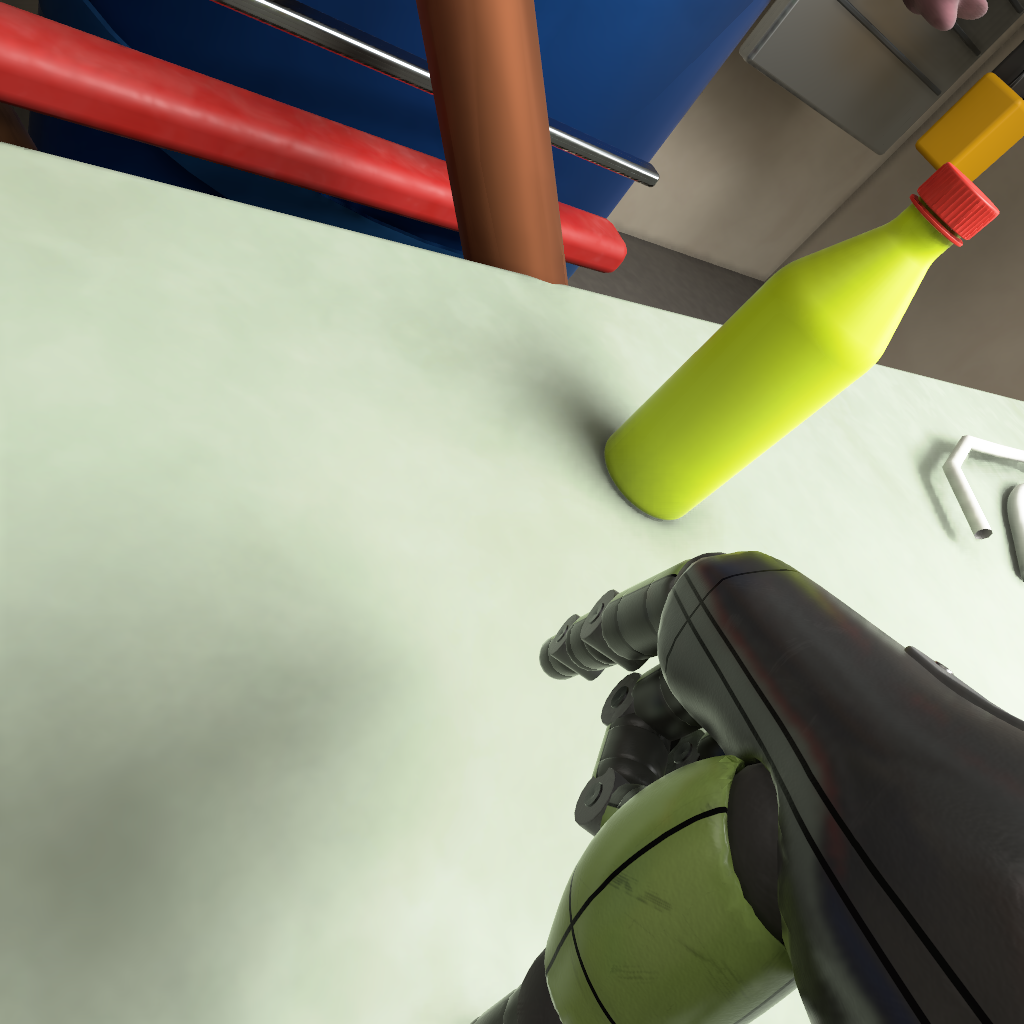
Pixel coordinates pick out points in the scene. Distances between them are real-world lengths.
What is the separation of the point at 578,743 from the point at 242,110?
61.4 centimetres

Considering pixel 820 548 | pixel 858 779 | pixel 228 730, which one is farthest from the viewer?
pixel 820 548

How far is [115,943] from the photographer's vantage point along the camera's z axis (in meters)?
0.182

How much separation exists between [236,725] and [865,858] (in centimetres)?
20.5

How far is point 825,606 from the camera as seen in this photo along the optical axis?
4.40 inches

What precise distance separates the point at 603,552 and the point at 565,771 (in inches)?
5.10

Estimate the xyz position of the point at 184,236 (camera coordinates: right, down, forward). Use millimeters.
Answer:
(-161, -135, 342)

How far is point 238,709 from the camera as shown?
9.12 inches

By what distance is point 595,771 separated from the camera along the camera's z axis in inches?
6.56

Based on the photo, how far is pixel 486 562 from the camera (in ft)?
1.082

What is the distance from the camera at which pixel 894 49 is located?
78.58 inches

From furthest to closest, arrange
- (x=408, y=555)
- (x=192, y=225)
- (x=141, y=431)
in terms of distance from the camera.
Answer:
(x=192, y=225)
(x=408, y=555)
(x=141, y=431)

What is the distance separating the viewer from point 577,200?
0.976 metres

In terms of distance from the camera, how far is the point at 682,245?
118.41 inches

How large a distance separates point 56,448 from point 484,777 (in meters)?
0.197

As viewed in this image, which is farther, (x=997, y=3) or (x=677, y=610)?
(x=997, y=3)

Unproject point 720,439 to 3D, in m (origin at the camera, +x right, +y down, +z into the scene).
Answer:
(0.112, -0.039, 0.373)

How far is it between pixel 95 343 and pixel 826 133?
318.2cm

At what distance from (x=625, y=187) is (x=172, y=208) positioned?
87.2 centimetres

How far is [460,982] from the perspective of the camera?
8.73 inches

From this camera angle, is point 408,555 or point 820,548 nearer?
point 408,555

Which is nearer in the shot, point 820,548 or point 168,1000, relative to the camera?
point 168,1000

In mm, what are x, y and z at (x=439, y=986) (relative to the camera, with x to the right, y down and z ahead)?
(-23, 148, 218)
